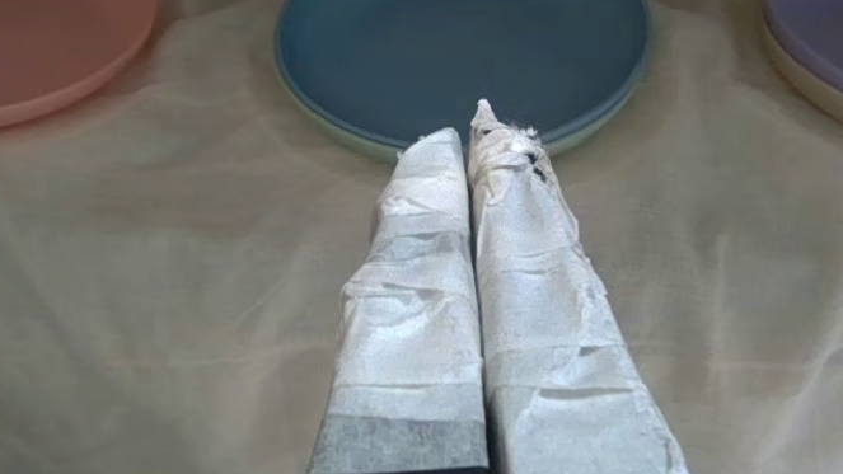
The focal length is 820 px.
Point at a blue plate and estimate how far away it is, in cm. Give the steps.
Location: (466, 10)
Edge pixels: (276, 37), (648, 32)
Size in the image = √((648 − 276)² + (37 − 32)²) = 372 px
Actual size ≈ 18.3 cm
Distance from the camera = focal length × actual size ÷ size in the image = 820 × 18.3 ÷ 372 = 40.3 cm
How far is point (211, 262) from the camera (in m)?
0.354
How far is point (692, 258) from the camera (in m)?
0.361
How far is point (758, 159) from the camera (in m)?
0.369
